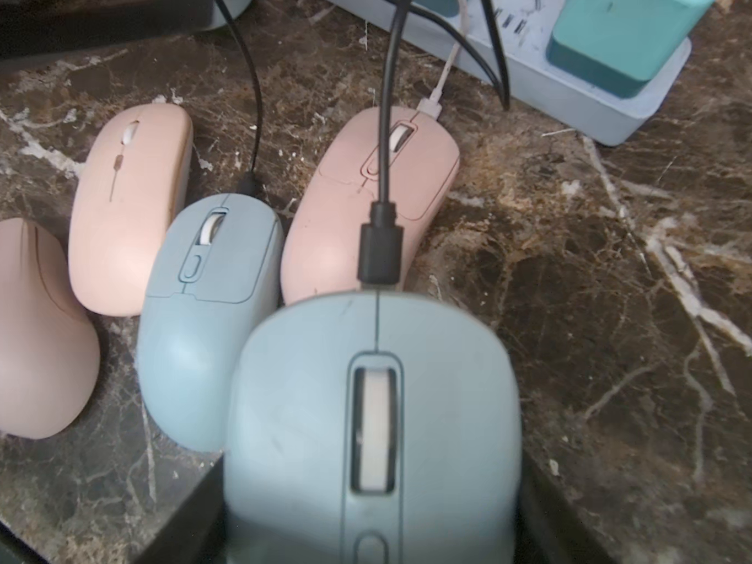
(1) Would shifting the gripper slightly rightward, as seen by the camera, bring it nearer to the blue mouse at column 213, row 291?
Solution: no
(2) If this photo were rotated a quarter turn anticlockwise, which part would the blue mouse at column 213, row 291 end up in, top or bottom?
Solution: bottom
